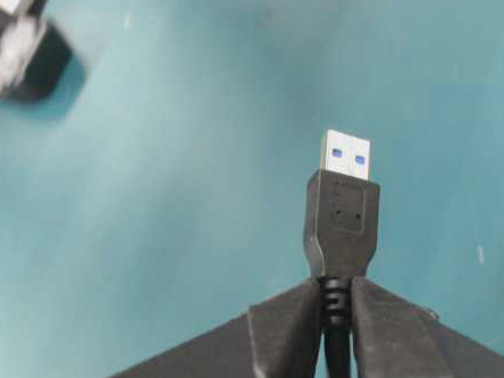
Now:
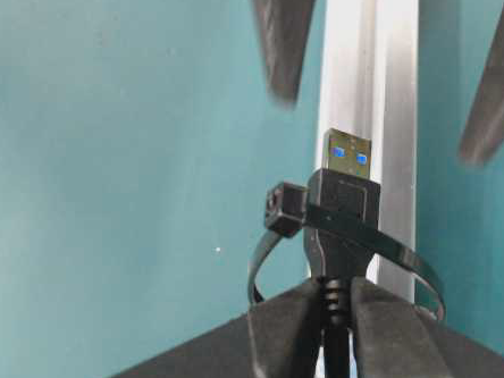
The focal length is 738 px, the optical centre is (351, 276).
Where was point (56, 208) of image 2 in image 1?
hidden
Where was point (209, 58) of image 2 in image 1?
[489, 75]
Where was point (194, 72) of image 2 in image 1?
[475, 86]
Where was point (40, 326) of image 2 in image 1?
hidden
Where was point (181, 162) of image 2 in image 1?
[456, 170]
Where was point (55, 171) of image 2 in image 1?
hidden
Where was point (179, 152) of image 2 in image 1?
[456, 160]
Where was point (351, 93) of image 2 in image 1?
out of view
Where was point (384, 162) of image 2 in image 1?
out of view
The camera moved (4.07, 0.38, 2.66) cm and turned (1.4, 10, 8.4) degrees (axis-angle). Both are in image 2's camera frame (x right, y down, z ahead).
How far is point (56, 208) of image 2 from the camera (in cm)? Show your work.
Same point in image 1: hidden, so can't triangulate
Depth by eye ~ 22.7 cm
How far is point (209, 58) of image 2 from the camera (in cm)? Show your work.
Same point in image 1: (489, 75)
Lens distortion: small
With the camera's turn undone = (489, 75) rotated by (-1.4, -10, -8.4) degrees = (330, 89)
Parallax in x = 330 - 209 = 121 px
Pixels from centre = 330 - 351 = -21 px
Depth = (focal length * move right - pixels from centre * move ahead) / parallax = (738 * 4.07 - (-21) * 2.66) / 121 = (3003.66 - (-55.86)) / 121 = 3059.52 / 121 = 25.3 cm
